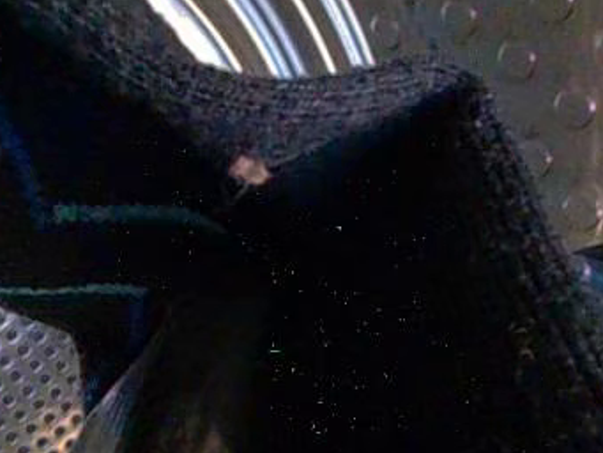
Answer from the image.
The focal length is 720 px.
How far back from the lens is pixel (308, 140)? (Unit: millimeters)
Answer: ~70 millimeters
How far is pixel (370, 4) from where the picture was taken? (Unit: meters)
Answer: ~0.464 meters
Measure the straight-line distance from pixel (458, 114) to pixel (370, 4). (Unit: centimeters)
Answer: ~41.9 centimeters
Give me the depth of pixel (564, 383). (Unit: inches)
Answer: ~2.2 inches
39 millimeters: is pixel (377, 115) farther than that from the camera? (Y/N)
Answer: Y
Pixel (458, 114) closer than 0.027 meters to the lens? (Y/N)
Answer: N
